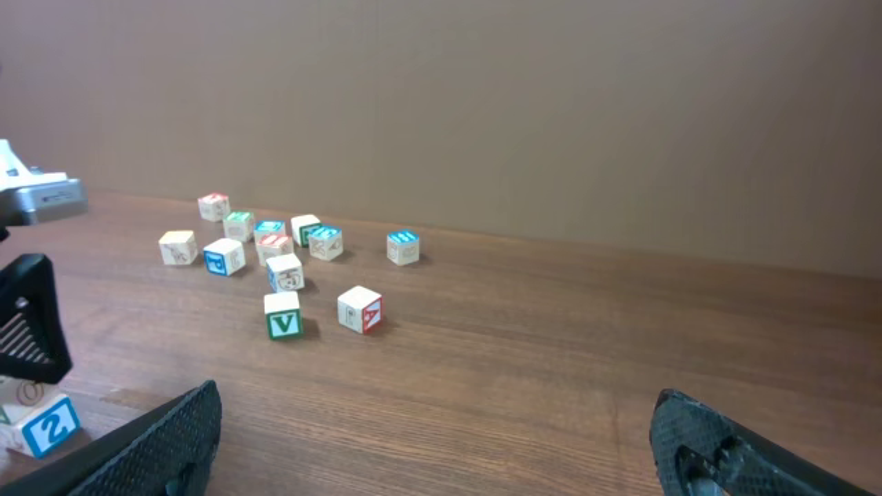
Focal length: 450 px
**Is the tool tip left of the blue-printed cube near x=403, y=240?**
No

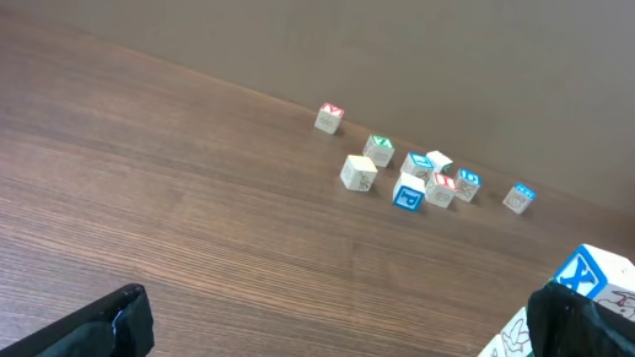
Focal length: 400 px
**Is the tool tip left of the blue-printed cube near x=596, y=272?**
Yes

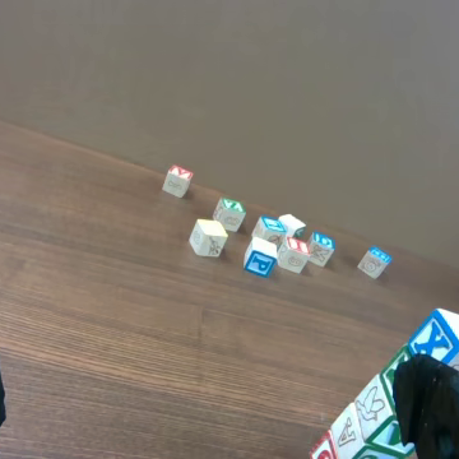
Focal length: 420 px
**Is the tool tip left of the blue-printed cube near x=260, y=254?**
Yes

